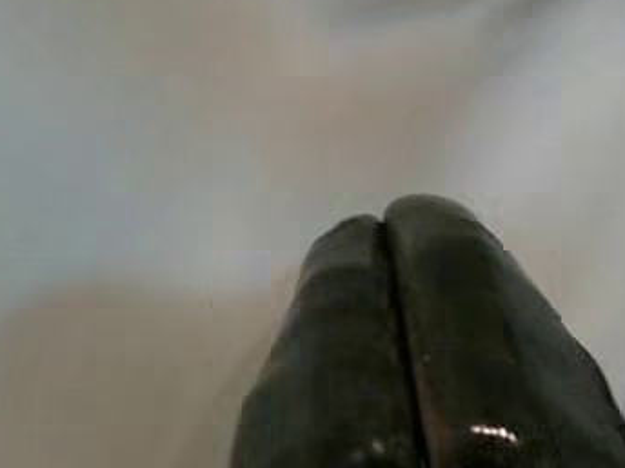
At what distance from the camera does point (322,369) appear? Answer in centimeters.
6.5 cm
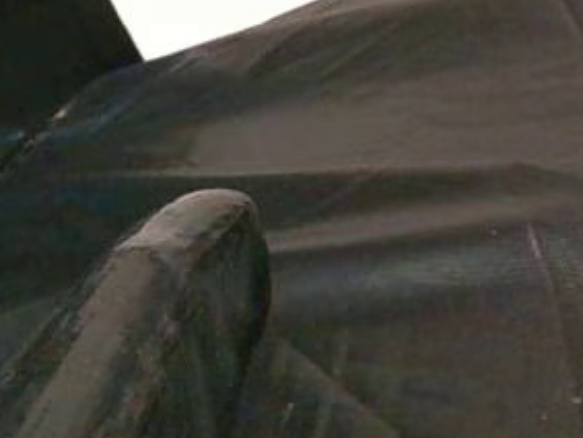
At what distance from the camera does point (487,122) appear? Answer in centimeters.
29.7 cm
